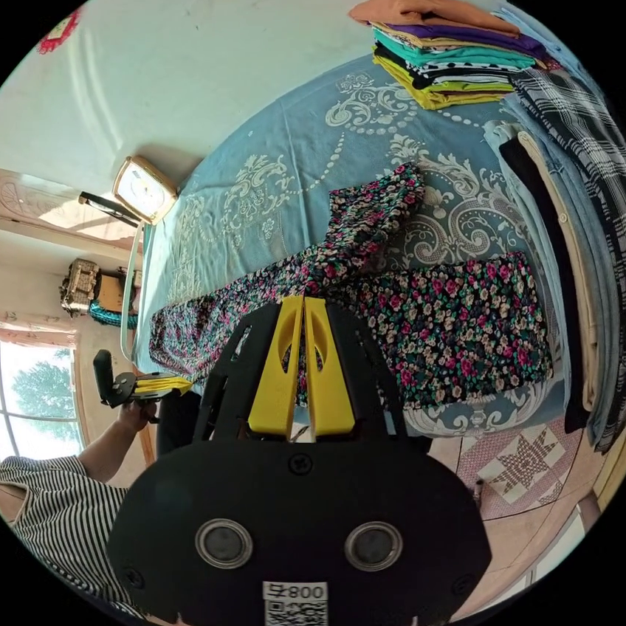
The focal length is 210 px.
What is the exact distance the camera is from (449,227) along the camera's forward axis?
9.63 inches

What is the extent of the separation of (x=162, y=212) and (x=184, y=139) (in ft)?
1.43

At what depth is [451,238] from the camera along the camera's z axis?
24.3cm

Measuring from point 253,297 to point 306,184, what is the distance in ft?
0.87

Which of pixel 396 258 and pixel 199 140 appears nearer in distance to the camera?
pixel 396 258

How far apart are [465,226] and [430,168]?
117 mm

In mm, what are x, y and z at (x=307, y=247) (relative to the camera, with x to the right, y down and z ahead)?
(-9, -118, 363)

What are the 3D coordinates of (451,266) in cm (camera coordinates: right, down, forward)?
(18.5, -5.9, 23.8)

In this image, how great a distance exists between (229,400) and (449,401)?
26.6 centimetres

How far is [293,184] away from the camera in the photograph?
1.340ft

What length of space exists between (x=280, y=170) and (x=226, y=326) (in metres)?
0.40

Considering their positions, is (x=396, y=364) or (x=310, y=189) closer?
(x=396, y=364)

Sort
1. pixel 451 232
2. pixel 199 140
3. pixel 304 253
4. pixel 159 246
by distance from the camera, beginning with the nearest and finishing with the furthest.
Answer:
pixel 451 232 → pixel 304 253 → pixel 199 140 → pixel 159 246

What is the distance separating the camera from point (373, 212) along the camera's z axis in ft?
0.92

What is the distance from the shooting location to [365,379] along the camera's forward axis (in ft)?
0.24

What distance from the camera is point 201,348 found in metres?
0.51

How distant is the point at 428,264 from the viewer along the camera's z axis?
10.20 inches

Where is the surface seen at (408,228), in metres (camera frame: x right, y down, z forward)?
(0.144, -0.124, 0.277)

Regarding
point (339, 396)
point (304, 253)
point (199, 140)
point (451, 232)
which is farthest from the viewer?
point (199, 140)

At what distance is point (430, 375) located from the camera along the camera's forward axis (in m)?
0.24

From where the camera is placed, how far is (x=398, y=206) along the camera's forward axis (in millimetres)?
255

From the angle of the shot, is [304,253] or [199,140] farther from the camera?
[199,140]

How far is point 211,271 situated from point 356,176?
43.9 cm
